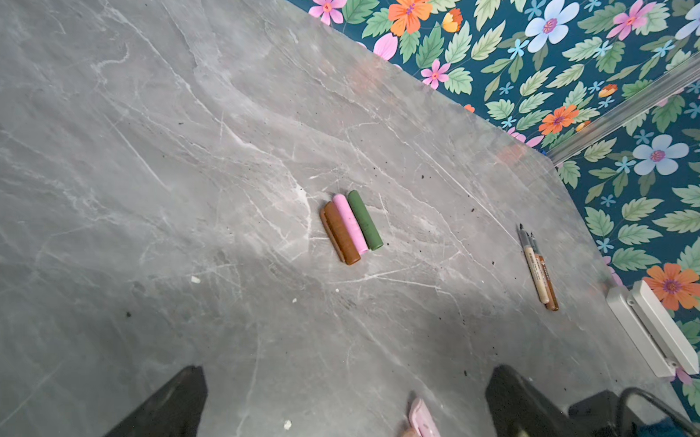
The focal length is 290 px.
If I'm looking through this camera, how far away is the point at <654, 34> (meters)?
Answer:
around 0.57 metres
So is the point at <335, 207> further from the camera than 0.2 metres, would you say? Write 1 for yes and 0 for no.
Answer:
1
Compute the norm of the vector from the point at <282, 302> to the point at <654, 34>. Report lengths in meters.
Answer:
around 0.83 metres
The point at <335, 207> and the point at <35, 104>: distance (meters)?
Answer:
around 0.22 metres
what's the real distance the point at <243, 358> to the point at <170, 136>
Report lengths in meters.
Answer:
around 0.17 metres
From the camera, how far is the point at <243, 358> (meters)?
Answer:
around 0.19 metres
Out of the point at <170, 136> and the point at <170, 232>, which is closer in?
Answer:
the point at <170, 232>
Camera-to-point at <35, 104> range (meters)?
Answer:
around 0.19 metres
